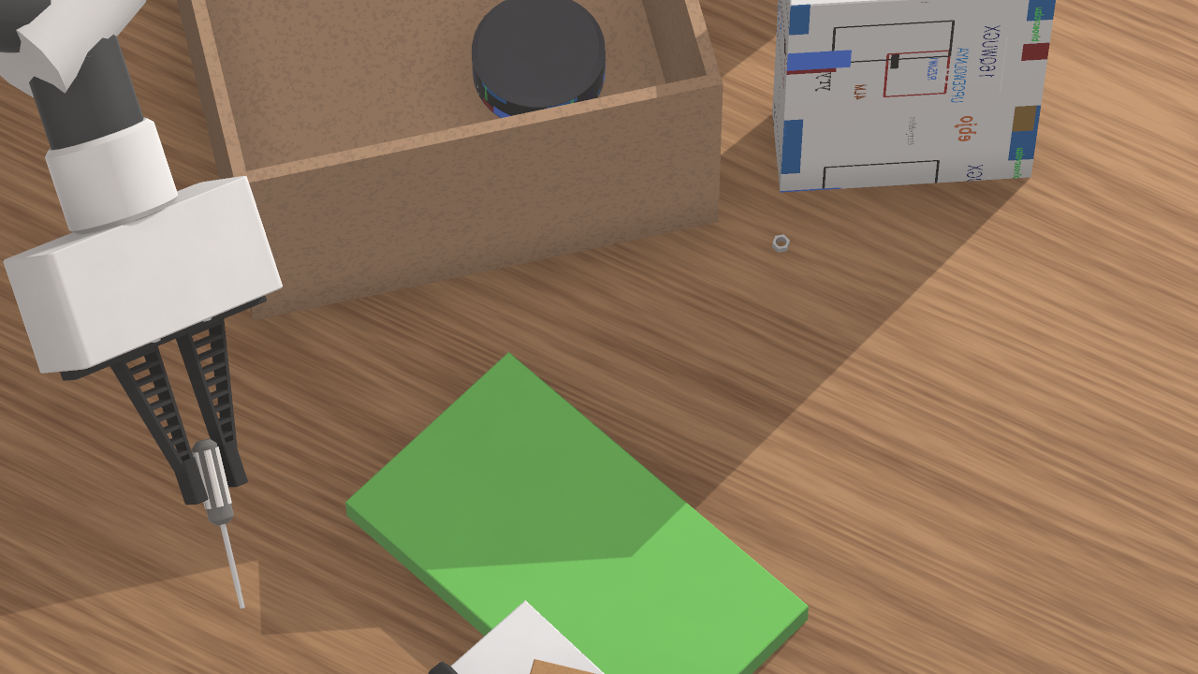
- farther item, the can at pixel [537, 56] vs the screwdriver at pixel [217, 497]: The can
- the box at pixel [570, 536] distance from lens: 3.18 meters
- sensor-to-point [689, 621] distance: 3.15 meters
